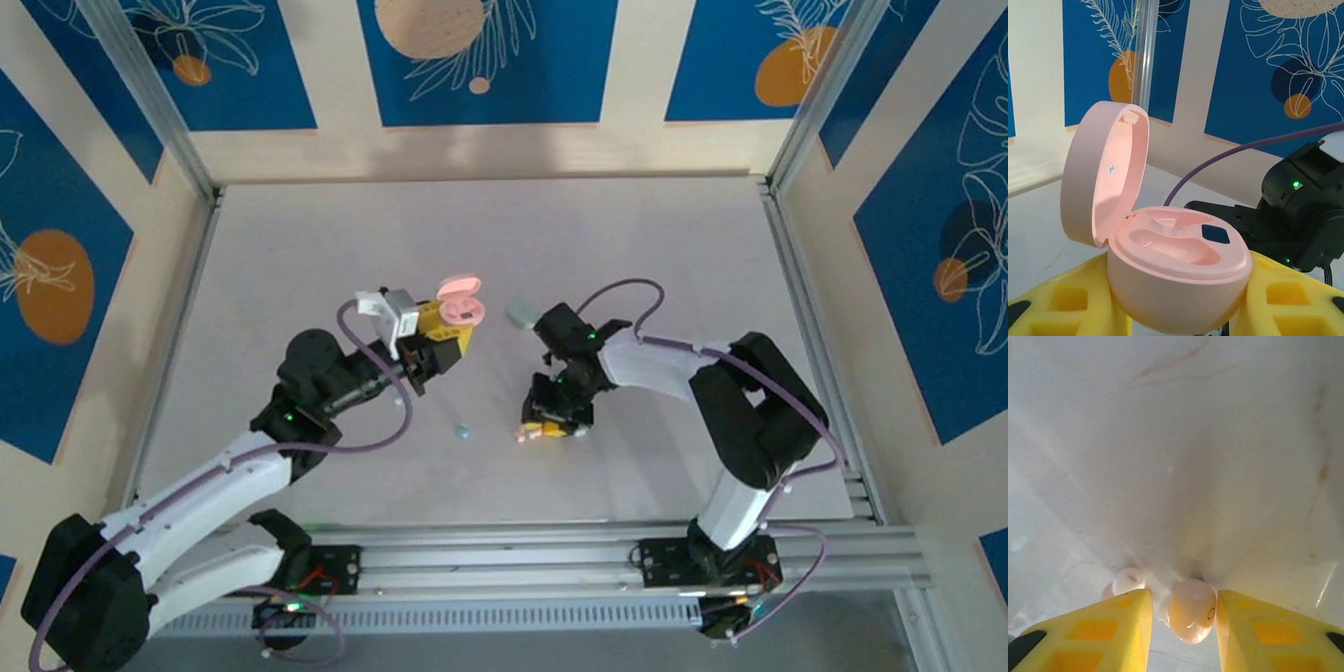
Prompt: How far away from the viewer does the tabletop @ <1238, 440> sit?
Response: 6.0 centimetres

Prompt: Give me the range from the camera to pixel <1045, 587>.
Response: 15.8 centimetres

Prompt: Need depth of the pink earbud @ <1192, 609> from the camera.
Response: 8.7 centimetres

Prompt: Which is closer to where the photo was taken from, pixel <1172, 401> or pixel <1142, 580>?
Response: pixel <1172, 401>

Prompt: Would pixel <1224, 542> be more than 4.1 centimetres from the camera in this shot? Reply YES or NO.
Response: YES

